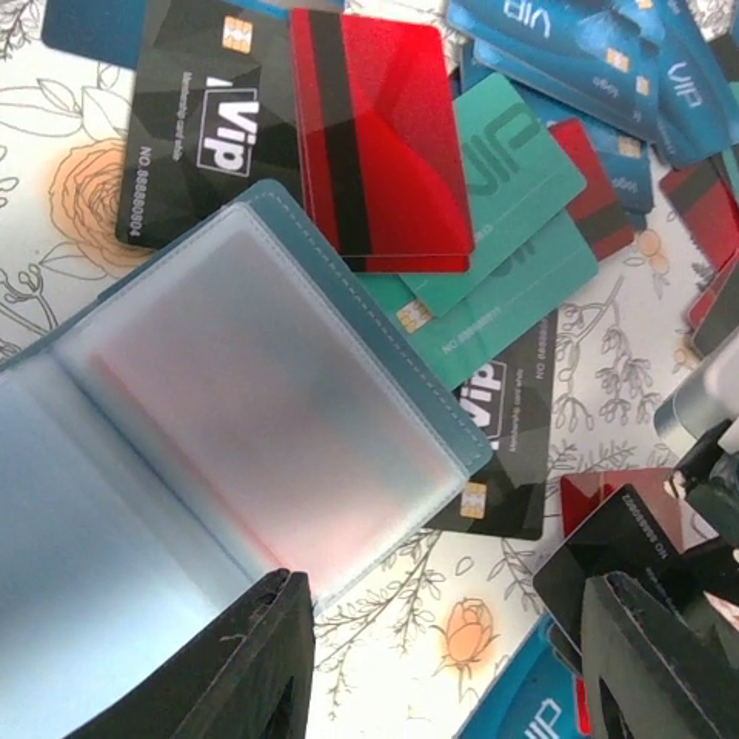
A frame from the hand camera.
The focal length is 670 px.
> To tow the black VIP card at pixel (211, 134) farther from the red VIP card at pixel (374, 100), which way should the robot drag it, left or right?
1: right
2: left
2: left
> Nudging the black VIP card at pixel (211, 134) sideways with fingers on its left side in the camera's view: away from the gripper or toward the gripper?
1: toward the gripper
2: away from the gripper
1: toward the gripper
